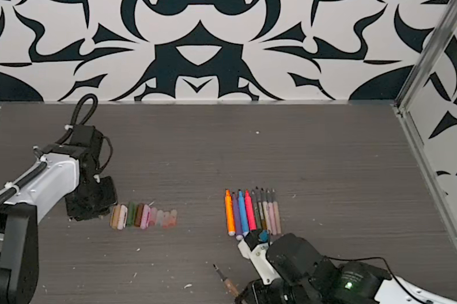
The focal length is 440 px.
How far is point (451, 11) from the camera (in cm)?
102.9
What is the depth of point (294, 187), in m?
1.05
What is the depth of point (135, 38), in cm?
112.2
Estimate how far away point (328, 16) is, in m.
1.07
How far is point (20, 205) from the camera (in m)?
0.52
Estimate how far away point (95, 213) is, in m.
0.88
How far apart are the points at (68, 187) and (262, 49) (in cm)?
68.4
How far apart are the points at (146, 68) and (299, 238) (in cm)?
71.4
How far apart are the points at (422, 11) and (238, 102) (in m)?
0.51
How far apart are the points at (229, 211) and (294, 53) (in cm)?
47.0
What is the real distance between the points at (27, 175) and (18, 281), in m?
0.15
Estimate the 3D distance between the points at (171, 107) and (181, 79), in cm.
8.9
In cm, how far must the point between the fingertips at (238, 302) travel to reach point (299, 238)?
23.8
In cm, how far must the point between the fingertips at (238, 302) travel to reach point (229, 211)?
24.7
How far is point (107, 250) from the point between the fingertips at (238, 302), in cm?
31.8
